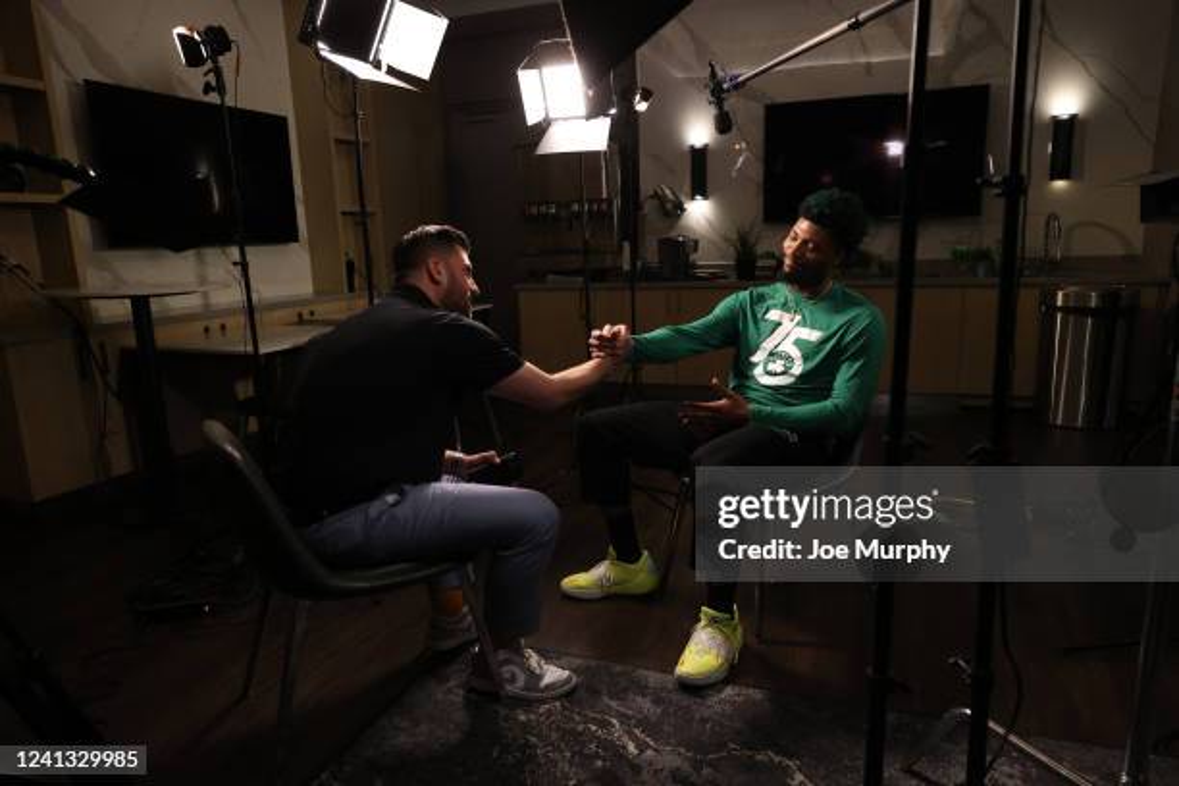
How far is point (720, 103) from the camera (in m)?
2.393
